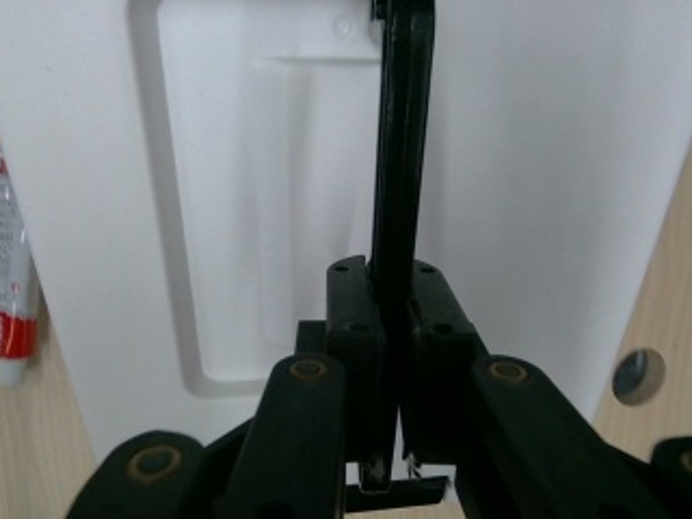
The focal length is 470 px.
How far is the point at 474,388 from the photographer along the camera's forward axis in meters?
0.071

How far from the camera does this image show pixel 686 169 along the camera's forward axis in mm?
356

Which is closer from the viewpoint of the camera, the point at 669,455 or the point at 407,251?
the point at 669,455

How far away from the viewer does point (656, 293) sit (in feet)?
1.219

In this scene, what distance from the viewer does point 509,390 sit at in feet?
0.224

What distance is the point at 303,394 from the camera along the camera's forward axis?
0.217ft

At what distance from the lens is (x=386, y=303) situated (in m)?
0.090

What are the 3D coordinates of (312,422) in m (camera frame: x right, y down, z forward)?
(-0.004, 0.021, 0.061)

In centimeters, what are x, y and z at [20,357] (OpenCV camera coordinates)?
(-18.9, 5.7, 26.5)

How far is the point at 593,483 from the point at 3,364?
311mm

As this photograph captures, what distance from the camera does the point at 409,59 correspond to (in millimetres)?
77

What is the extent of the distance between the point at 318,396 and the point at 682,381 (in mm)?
440

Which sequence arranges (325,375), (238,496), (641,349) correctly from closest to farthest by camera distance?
(238,496)
(325,375)
(641,349)

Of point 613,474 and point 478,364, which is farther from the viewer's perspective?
point 478,364

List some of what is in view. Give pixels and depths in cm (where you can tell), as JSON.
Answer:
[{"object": "handle bar", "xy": [401, 139], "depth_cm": 8.1}, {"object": "lid", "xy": [543, 163]}]

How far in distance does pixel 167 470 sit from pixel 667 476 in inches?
2.31

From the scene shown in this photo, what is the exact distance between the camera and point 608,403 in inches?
15.06
